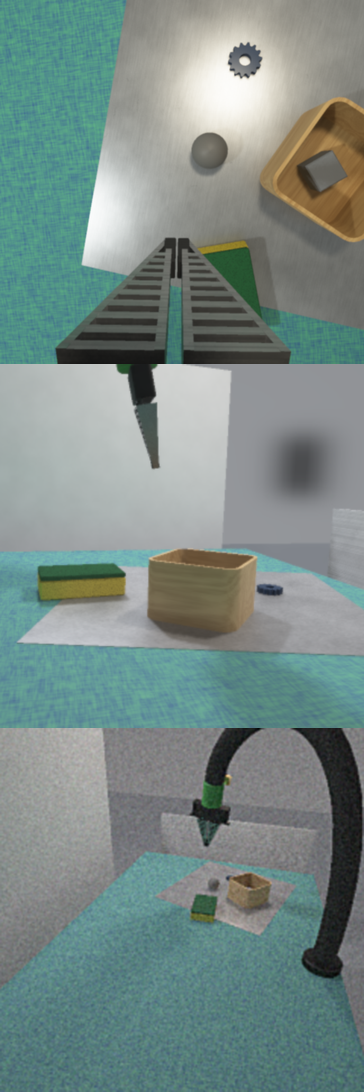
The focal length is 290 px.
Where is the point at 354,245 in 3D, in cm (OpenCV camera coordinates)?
(19.7, 7.3, 32.5)

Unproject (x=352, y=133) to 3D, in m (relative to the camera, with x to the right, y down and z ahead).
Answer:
(0.184, -0.052, 0.307)

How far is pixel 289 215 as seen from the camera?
32.9 cm

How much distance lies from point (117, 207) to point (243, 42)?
239 mm

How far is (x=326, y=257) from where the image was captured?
329 mm

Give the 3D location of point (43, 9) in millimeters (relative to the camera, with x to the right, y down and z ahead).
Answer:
(-162, -203, 337)

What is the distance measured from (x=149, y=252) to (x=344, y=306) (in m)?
0.24

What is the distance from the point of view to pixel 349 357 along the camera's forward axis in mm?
337

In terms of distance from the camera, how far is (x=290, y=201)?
264 mm

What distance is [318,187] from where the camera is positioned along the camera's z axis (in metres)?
0.29

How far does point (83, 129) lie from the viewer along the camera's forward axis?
344mm

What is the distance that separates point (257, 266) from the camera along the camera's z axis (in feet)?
1.11

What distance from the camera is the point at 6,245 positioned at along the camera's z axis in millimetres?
364

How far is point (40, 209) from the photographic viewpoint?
35.6 centimetres

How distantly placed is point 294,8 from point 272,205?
0.22 metres

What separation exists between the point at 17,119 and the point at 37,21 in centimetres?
11.7
